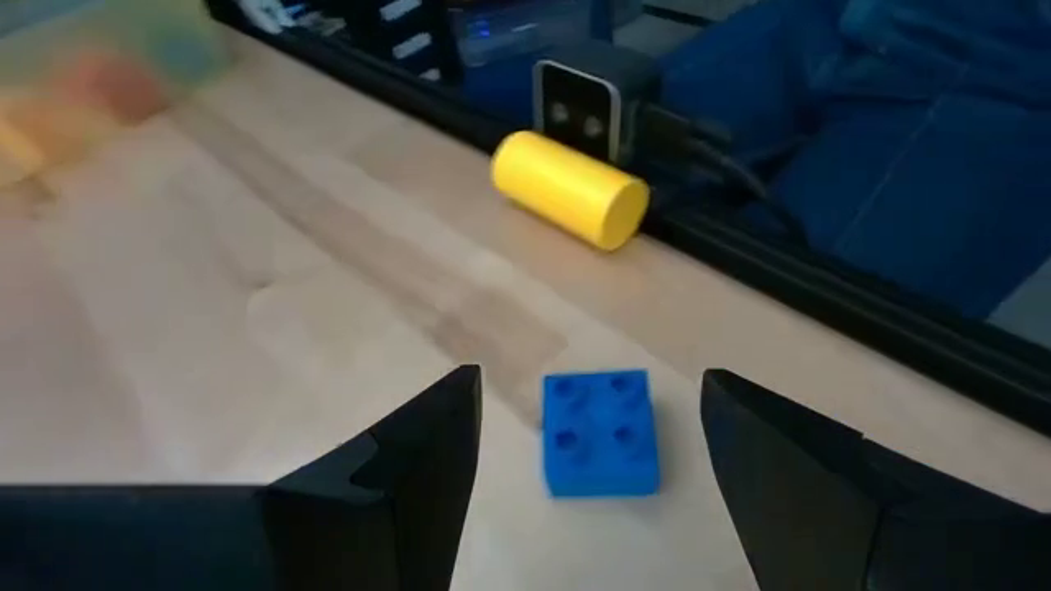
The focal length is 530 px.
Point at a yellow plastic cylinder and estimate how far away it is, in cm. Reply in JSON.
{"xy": [585, 196], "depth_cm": 20.5}
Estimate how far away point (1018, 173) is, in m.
0.408
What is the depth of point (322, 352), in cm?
20.7
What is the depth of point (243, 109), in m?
0.343
